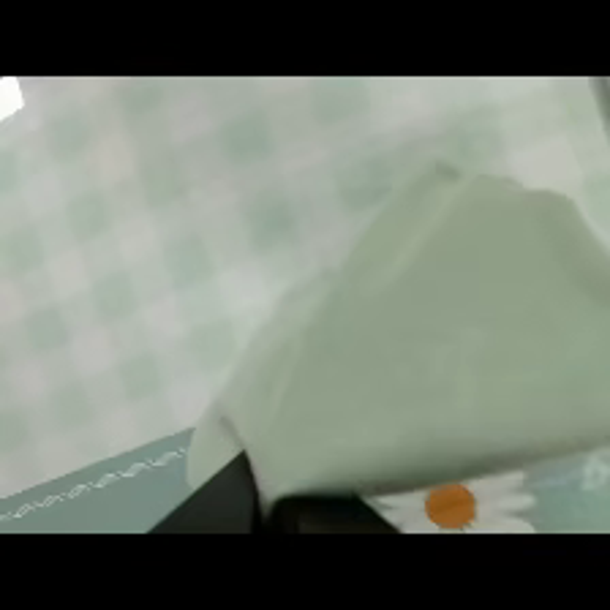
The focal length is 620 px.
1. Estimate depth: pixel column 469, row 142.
45.7 cm
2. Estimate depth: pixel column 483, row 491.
48.8 cm
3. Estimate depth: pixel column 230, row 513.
14.1 cm
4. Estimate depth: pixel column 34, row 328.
57.5 cm
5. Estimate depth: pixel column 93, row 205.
54.1 cm
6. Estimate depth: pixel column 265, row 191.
49.9 cm
